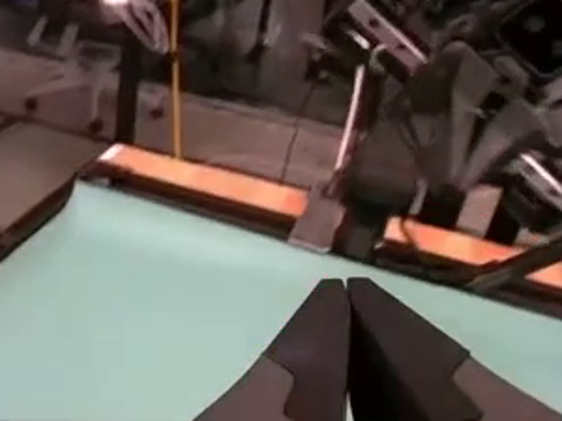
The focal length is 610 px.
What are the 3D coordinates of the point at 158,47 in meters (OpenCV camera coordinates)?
(-0.436, -0.579, 2.139)

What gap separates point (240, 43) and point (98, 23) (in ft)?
5.153

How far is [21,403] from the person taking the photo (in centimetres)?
48.5

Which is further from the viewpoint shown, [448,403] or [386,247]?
[386,247]

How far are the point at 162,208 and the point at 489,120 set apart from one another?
530 mm

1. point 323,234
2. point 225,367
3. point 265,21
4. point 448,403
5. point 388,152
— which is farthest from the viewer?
point 265,21

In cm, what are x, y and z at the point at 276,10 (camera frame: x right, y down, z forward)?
(-2.7, -115.1, 345.0)

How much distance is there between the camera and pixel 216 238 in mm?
735

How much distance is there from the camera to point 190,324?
600 millimetres

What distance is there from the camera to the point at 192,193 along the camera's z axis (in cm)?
81.9

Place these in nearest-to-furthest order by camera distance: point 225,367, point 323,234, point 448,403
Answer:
point 448,403 < point 225,367 < point 323,234

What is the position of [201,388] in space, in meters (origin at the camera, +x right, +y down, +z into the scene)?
(-0.070, 0.155, 0.534)

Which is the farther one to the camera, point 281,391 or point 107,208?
point 107,208

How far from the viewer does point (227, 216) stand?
788 millimetres

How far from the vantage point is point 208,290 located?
2.140ft

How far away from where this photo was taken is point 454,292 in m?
0.727

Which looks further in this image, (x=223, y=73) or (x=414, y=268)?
(x=223, y=73)

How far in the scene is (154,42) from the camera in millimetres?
2133

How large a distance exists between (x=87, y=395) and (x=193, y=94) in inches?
130.58

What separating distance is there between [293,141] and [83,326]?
9.177 feet

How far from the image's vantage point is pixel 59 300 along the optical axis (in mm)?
598

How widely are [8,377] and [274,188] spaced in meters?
0.464

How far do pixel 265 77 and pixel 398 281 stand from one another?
117.98 inches
